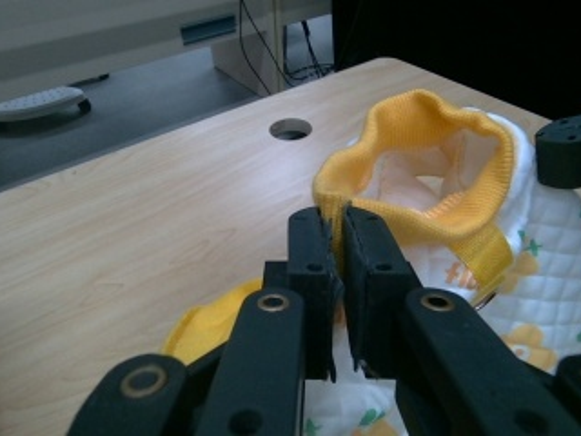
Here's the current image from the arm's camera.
farther from camera: the spot at pixel <93, 62> or the spot at pixel <222, 33>?
A) the spot at pixel <222, 33>
B) the spot at pixel <93, 62>
A) the spot at pixel <222, 33>
How far off is the spot at pixel <147, 126> from whoever took this picture?
A) 9.2 ft
B) 33.4 ft
C) 17.6 ft
D) 4.9 ft
D) 4.9 ft
Find the difference in distance from the camera, the spot at pixel <20, 117> versus the spot at pixel <403, 238>.
A) 38.3 ft
B) 9.1 ft
C) 18.7 ft
D) 4.4 ft
D) 4.4 ft
How far is the spot at pixel <147, 126> from the spot at pixel <403, 238>?
A) 5.0 ft
B) 2.4 ft
C) 10.5 ft
A) 5.0 ft
